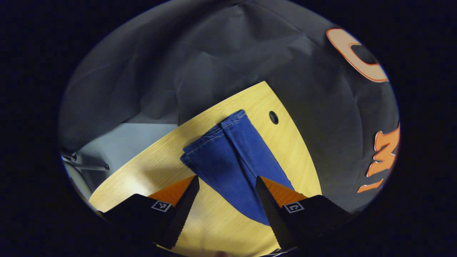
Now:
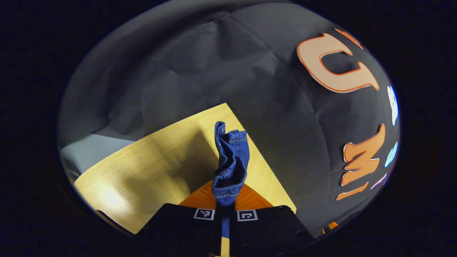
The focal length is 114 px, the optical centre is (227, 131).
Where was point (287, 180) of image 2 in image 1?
[322, 164]
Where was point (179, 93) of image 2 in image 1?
[215, 74]
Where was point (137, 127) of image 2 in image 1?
[171, 111]
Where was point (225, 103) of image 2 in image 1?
[263, 81]
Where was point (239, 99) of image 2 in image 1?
[280, 78]
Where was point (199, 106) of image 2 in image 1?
[237, 86]
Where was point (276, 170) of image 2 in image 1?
[313, 153]
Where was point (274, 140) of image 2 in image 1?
[314, 121]
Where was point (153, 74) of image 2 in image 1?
[184, 57]
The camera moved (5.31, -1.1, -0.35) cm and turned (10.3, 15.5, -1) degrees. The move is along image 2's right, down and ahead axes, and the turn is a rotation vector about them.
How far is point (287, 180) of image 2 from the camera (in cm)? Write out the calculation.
Same point in image 1: (322, 164)
Lens distortion: too large to triangulate
Estimated depth ≈ 60.0 cm
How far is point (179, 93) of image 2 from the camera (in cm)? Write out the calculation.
Same point in image 1: (215, 74)
Lens distortion: too large to triangulate
Estimated depth ≈ 50.8 cm
